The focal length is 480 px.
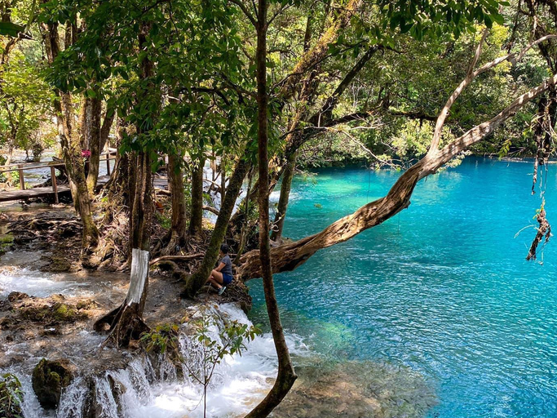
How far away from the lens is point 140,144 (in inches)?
155

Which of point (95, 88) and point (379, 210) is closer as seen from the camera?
point (95, 88)

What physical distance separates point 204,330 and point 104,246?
5.84 m

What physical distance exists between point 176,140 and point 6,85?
241 inches

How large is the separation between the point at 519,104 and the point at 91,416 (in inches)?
260

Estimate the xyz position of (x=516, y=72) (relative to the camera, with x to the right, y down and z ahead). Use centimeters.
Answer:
(1672, -959, 3319)

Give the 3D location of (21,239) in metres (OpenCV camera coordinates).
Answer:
(-5.74, 0.68, 10.70)

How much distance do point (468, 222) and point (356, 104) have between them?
964cm

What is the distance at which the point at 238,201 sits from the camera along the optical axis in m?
18.8

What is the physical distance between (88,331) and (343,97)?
779 cm

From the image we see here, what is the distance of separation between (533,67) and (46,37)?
3140 centimetres

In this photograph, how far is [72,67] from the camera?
154 inches

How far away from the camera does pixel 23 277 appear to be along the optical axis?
28.8 feet

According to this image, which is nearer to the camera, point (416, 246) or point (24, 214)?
point (24, 214)

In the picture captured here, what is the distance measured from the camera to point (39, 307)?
286 inches

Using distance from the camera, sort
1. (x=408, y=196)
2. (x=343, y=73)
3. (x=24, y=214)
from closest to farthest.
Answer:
(x=408, y=196) < (x=343, y=73) < (x=24, y=214)

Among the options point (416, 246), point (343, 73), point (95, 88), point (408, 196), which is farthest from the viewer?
point (416, 246)

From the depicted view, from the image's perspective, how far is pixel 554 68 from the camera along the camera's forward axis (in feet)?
21.0

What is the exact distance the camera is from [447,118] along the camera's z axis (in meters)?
10.7

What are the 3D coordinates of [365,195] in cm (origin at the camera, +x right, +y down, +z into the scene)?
(467, -72, 2537)

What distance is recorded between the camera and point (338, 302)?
11.2 m

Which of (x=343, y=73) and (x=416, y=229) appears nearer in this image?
(x=343, y=73)

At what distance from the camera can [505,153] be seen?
691 centimetres
